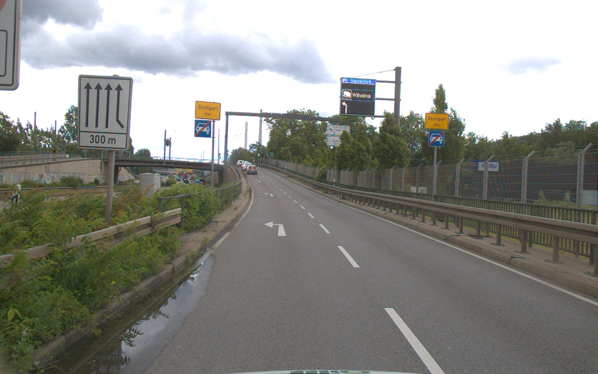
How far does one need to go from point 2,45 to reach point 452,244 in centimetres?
1120

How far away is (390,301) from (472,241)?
6.93 meters

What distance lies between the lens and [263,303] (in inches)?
257

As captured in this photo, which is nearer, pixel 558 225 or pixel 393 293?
pixel 393 293

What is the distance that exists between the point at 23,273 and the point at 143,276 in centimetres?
276

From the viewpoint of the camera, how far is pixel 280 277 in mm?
8271

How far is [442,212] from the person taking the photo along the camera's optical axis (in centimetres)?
1657

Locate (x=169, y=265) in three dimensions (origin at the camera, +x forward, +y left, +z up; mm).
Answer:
(8531, 2285, -1309)

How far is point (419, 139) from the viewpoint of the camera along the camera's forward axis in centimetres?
2226

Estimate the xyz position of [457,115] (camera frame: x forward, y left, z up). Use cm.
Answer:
(2191, -672, 285)

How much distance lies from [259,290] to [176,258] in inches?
92.1

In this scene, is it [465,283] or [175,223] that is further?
[175,223]

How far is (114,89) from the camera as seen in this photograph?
11518mm

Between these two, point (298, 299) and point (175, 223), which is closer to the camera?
point (298, 299)

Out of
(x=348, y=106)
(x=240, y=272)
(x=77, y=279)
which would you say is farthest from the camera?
(x=348, y=106)

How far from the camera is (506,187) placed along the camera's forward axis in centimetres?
1419

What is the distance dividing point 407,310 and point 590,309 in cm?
249

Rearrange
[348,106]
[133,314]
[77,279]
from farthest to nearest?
[348,106]
[133,314]
[77,279]

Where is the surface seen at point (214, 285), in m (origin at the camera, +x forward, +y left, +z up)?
(7.72, 1.37, -1.48)

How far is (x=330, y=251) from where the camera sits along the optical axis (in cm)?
1153

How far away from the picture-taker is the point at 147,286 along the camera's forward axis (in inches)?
279

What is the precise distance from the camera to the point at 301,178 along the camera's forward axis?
2621 inches

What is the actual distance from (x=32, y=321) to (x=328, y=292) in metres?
3.95
